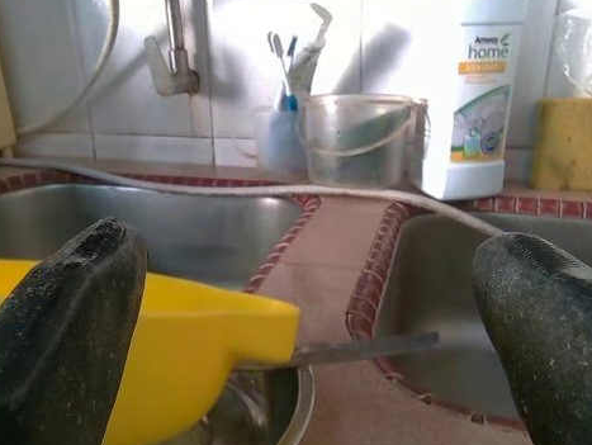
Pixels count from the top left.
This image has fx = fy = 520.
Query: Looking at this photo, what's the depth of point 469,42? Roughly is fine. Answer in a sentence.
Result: The z-distance from the camera to point 469,42 is 46 centimeters.
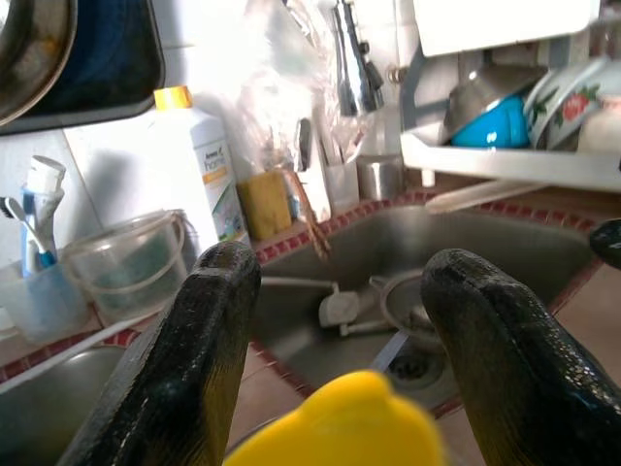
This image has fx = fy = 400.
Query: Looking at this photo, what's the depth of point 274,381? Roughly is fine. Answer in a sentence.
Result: The z-distance from the camera to point 274,381 is 31 centimeters.
